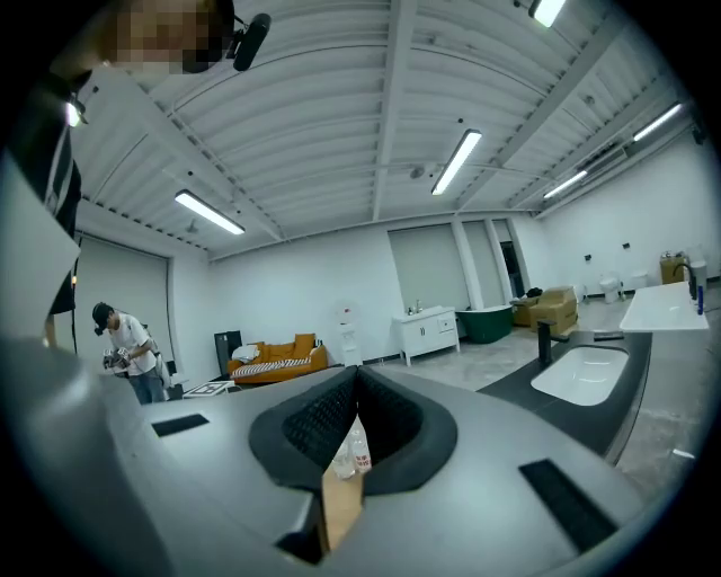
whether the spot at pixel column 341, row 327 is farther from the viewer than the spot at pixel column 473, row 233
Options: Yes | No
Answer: No
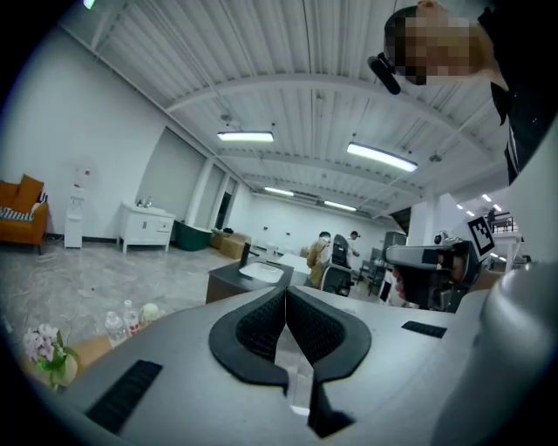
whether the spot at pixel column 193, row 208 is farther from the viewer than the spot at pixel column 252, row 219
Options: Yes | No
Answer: No
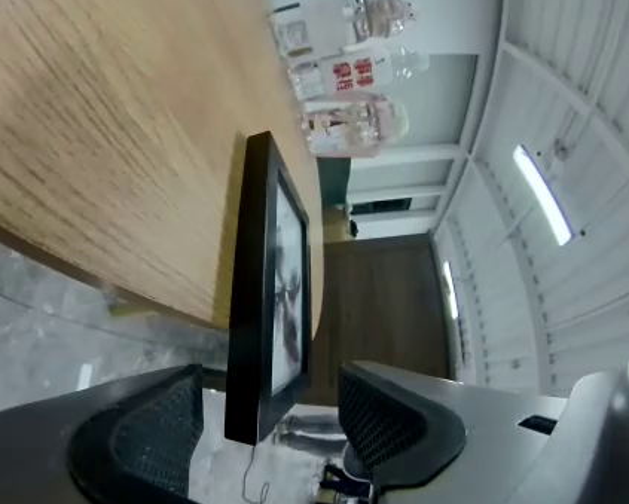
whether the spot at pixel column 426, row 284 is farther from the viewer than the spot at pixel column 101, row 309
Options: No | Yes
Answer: Yes
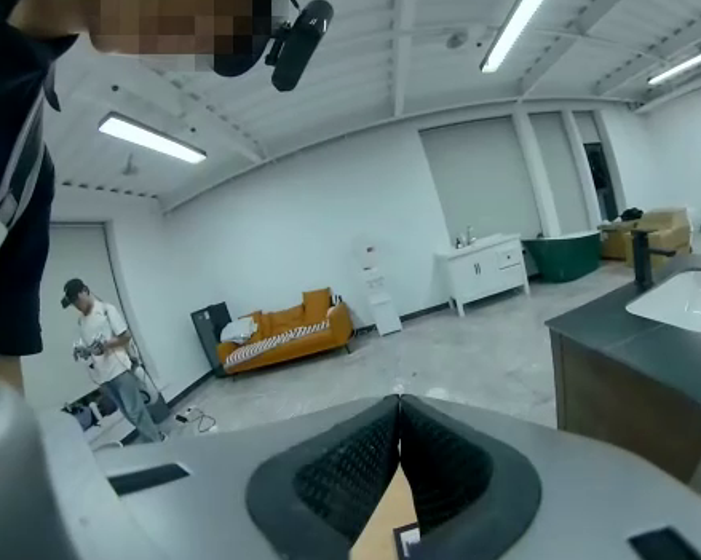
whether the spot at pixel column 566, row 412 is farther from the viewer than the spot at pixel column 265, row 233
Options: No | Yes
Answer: No
